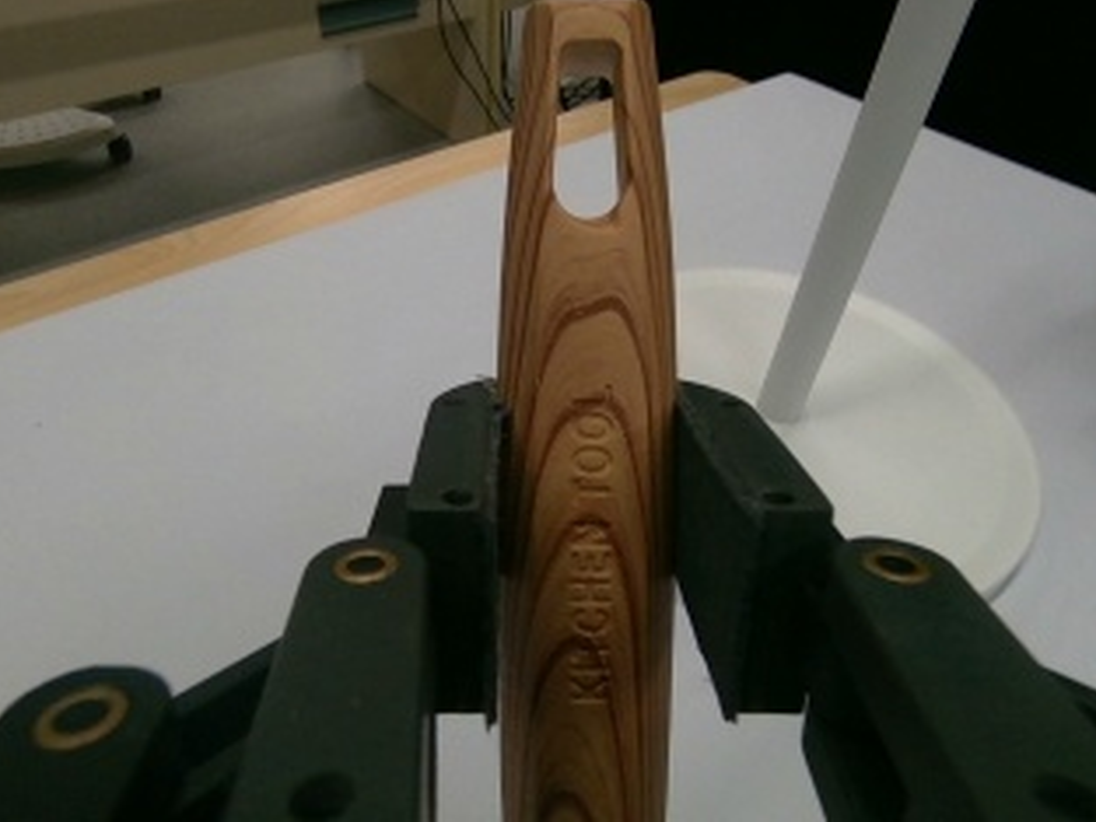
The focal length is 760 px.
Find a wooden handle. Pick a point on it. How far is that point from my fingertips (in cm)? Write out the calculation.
Where the fingertips would meet: at (573, 446), depth ≈ 11.2 cm
Wooden handle: at (590, 278), depth ≈ 9.2 cm
Forward = object depth − fingertip depth = 9.2 − 11.2 = -2.0 cm
Right of the fingertips ≈ 0.0 cm
Down from the fingertips ≈ -2.2 cm
Total distance = √(forward² + right² + down²) = √((-2.0)² + 0.0² + (-2.2)²) = 3.0 cm
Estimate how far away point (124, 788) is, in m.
0.051
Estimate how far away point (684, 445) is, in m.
0.091
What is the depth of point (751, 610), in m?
0.076
